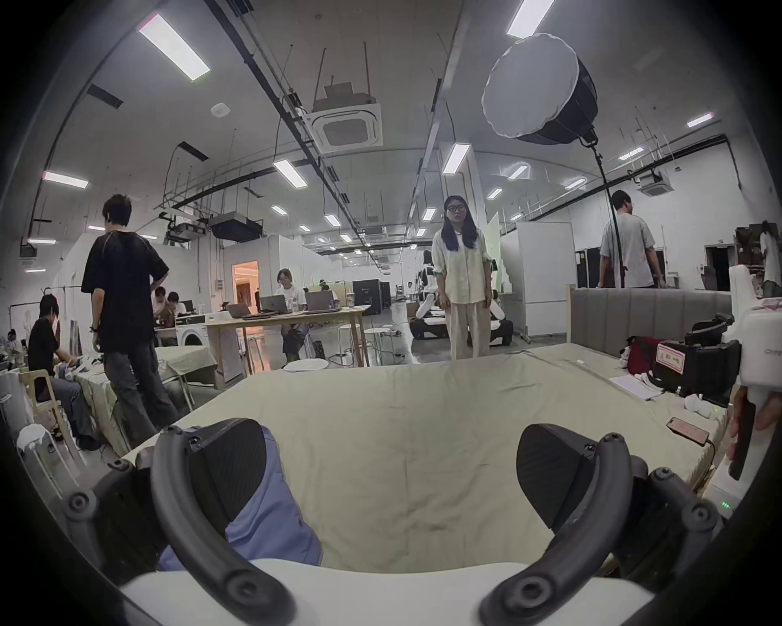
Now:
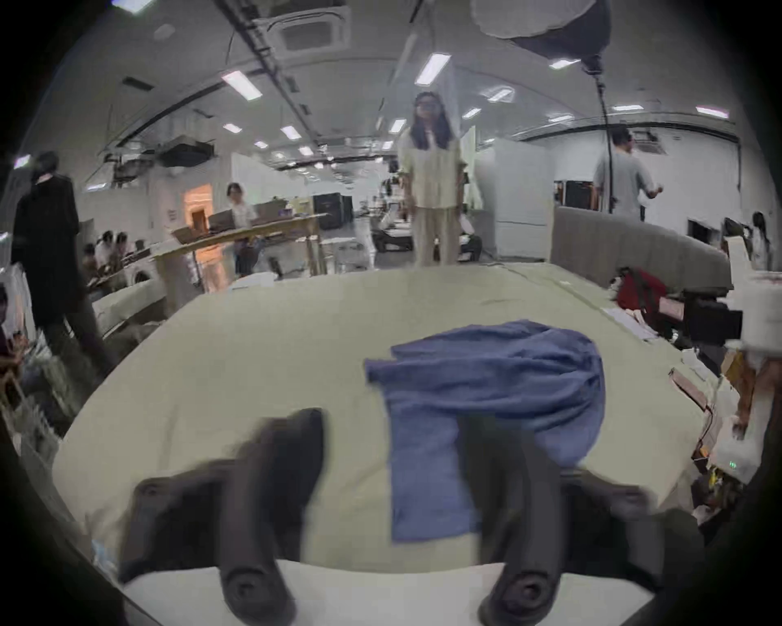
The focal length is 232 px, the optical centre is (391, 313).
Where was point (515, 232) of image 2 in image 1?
[542, 312]
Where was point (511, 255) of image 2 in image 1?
[540, 334]
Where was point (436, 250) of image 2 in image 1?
[469, 338]
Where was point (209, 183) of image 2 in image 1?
[256, 260]
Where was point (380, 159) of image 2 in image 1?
[414, 246]
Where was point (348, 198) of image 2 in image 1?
[386, 284]
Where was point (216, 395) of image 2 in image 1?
[294, 456]
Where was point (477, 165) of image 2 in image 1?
[503, 249]
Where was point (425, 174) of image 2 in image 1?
[456, 273]
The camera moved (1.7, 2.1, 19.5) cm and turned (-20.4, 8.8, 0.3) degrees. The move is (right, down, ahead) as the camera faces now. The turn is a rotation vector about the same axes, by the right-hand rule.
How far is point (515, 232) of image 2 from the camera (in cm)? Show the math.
Same point in image 1: (542, 312)
Lens distortion: too large to triangulate
Estimated depth ≈ 290.1 cm
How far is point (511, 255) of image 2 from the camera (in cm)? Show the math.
Same point in image 1: (540, 334)
Lens distortion: too large to triangulate
Estimated depth ≈ 305.5 cm
